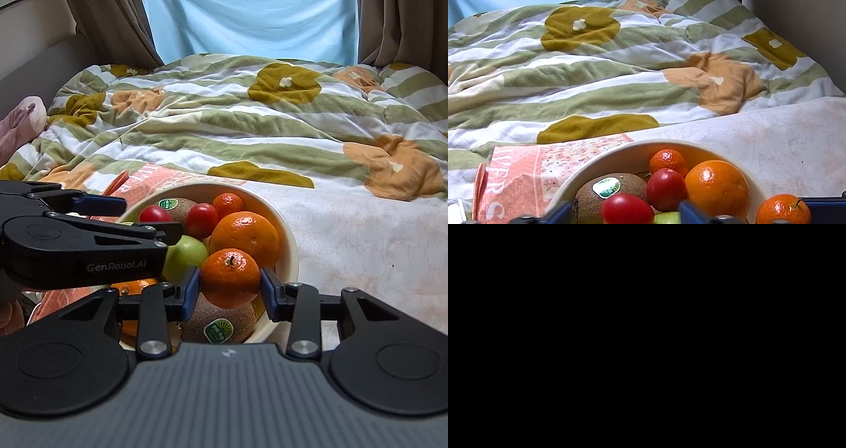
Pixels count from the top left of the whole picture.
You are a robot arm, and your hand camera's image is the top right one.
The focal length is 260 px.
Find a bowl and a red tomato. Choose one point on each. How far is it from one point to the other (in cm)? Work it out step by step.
Bowl: at (573, 175), depth ≈ 21.8 cm
Red tomato: at (627, 213), depth ≈ 16.4 cm
Difference in the image plane ≈ 4.9 cm
Depth difference = 21.8 - 16.4 = 5.4 cm
Distance = √(difference in the image plane² + depth difference²) = √(4.9² + 5.4²) = 7.3 cm
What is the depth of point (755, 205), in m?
0.207
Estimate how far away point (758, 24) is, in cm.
85.4
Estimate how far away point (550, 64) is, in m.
0.674
